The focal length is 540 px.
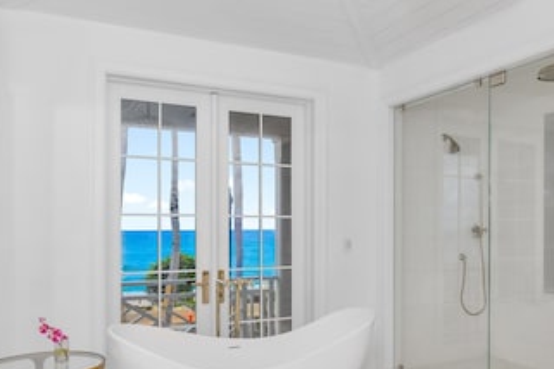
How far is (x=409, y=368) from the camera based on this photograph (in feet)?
12.4

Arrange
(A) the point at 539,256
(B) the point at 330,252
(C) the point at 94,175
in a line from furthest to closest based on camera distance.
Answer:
(B) the point at 330,252 > (C) the point at 94,175 > (A) the point at 539,256

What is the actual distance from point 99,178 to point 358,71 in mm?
2057

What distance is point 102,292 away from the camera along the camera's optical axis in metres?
3.30

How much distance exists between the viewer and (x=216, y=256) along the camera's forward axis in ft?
12.3

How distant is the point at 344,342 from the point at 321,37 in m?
2.06

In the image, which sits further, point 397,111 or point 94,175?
point 397,111

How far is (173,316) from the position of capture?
11.9 ft

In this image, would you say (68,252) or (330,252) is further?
(330,252)

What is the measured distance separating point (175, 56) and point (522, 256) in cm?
247

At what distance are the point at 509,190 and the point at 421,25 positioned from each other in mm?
1189

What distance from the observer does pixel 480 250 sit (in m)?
3.20

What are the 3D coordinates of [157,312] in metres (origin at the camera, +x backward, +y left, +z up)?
(-3.58, 0.78, -0.86)

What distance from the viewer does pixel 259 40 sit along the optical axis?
378cm

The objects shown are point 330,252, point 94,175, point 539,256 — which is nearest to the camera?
point 539,256

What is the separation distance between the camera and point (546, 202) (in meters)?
2.77

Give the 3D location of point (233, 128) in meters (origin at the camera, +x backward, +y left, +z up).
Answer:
(-3.91, 0.29, 0.38)

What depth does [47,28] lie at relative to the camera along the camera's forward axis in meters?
3.38

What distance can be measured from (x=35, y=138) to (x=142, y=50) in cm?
85

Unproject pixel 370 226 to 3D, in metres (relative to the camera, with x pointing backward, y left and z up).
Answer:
(-4.13, -0.73, -0.33)

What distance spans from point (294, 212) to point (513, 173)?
161 cm

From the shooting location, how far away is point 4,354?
10.2 ft

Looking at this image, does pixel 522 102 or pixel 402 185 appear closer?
pixel 522 102
